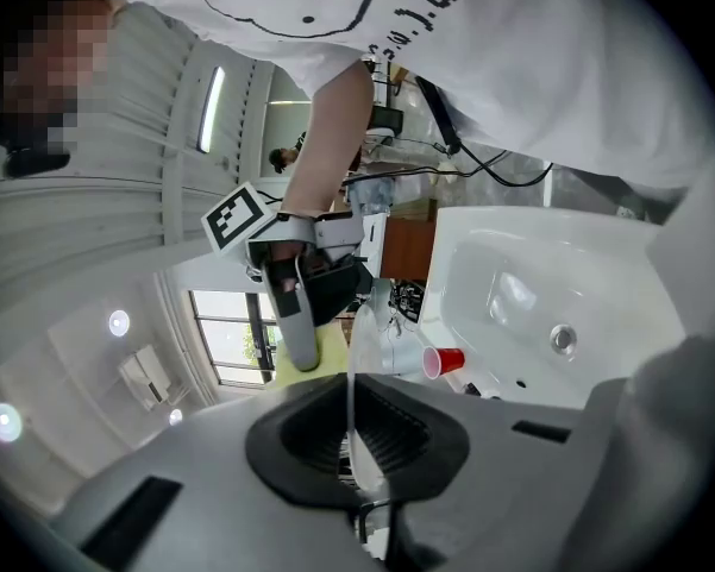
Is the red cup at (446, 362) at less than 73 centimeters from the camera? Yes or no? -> Yes.
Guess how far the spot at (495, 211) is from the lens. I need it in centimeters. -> ~30 centimeters.
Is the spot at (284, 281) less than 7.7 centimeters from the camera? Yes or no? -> No.
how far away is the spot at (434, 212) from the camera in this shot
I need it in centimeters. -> ~165 centimeters.
